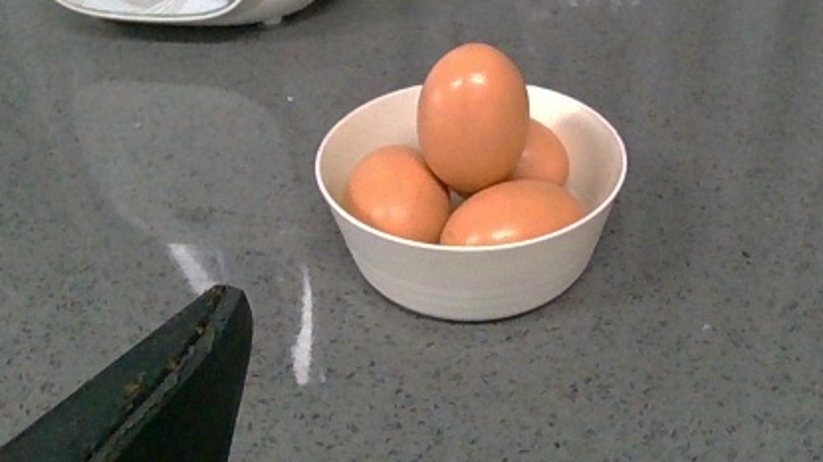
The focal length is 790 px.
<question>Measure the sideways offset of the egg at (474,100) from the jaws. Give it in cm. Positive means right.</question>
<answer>-1.5</answer>
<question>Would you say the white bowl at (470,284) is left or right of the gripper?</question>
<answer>left</answer>
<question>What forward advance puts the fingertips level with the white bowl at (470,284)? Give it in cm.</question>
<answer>13.3</answer>
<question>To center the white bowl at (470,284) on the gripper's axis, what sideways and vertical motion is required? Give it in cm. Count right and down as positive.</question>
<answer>(-1.5, 11.3)</answer>
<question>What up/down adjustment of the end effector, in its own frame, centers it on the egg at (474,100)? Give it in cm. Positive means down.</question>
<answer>6.4</answer>
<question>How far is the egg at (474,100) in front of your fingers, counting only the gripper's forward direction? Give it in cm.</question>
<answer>17.8</answer>
